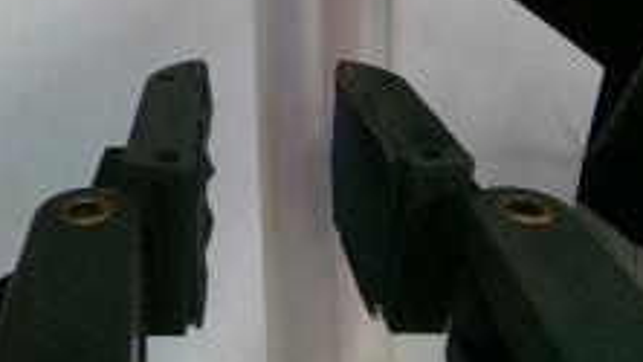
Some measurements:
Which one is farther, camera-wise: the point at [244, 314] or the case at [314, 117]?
the point at [244, 314]
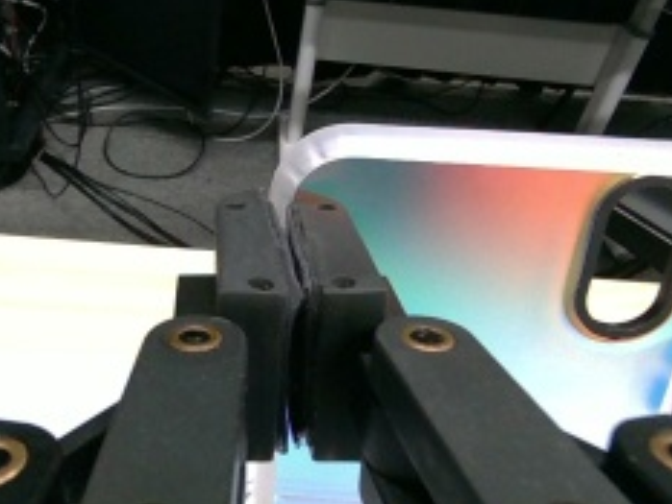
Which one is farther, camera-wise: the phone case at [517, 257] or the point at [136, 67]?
the point at [136, 67]
